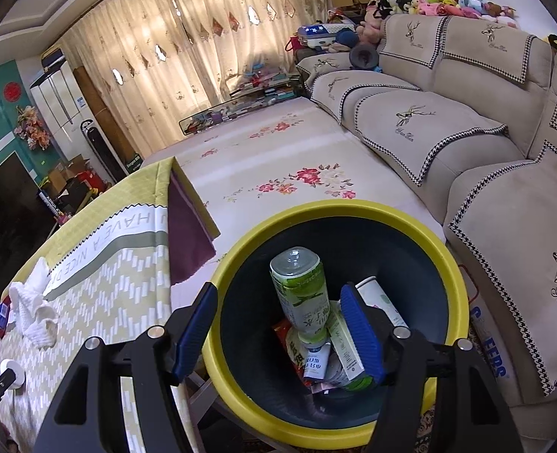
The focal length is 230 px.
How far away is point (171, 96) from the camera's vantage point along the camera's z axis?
2.100 metres

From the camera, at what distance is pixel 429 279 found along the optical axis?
181mm

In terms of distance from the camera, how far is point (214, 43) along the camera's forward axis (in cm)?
181.8

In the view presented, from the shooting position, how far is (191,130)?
2.147 meters

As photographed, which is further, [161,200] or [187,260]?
[187,260]

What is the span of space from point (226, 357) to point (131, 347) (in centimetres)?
13.4

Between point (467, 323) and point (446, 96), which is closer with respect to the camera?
point (467, 323)

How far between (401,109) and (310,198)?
1.807 ft

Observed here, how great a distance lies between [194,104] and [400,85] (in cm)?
213.6

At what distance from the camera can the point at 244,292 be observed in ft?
0.758

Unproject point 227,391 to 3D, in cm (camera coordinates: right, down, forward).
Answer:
(-3.8, 12.3, 13.8)

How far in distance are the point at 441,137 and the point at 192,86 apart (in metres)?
2.497

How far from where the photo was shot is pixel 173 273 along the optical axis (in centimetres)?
49.1

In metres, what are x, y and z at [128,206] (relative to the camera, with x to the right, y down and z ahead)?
(-0.187, -0.026, 0.246)

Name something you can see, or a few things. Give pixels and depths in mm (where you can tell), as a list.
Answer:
- floral mat (281, 163): 1222 mm
- green-labelled plastic bottle (303, 295): 233 mm
- beige sofa (469, 133)
- yellow-rimmed dark bin (318, 212): 239 mm

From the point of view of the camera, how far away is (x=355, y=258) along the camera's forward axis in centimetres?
25.9

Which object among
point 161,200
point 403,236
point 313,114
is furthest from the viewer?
point 313,114

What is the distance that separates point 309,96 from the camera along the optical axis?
1872mm
